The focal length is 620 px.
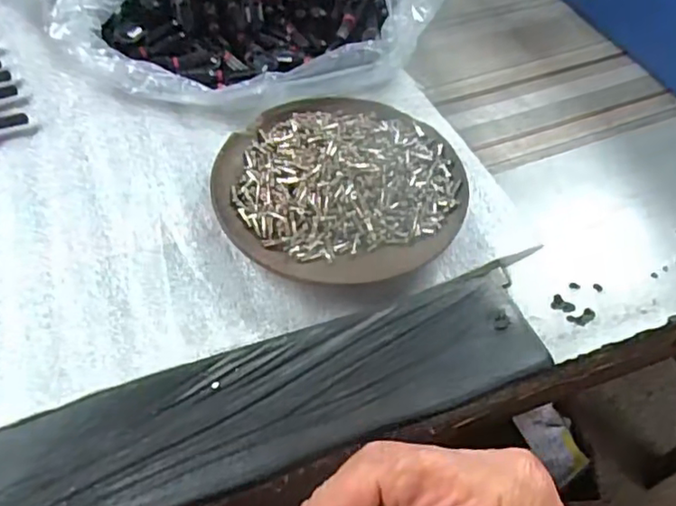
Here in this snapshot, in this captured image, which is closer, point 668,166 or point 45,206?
point 45,206

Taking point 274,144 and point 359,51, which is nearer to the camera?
point 274,144

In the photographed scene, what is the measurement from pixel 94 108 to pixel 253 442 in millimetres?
202

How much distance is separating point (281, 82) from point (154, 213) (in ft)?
0.323

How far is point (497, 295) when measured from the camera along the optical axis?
25.5 centimetres

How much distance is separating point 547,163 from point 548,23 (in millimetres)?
127

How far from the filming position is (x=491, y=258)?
0.279 meters

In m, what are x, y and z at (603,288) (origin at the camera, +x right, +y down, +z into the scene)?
(0.119, 0.016, 0.278)

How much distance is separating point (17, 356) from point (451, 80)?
0.880ft

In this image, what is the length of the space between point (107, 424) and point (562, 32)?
1.149 ft

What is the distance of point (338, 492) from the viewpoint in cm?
18.1

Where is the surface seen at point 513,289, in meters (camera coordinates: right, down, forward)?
(0.079, 0.016, 0.277)

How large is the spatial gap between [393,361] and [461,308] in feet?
0.119

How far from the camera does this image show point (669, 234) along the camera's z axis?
30.1 cm

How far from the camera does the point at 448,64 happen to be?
0.374 m

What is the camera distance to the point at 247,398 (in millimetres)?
230

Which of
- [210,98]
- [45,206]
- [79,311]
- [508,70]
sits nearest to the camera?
[79,311]

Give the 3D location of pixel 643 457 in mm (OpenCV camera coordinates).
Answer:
(421, 282, 852)

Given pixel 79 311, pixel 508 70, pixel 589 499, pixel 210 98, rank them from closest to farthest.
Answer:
1. pixel 79 311
2. pixel 210 98
3. pixel 508 70
4. pixel 589 499

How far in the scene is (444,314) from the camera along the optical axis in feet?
0.818

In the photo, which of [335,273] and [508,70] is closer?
[335,273]

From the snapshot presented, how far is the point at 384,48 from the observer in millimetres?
339

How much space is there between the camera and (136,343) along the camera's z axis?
24.8 centimetres
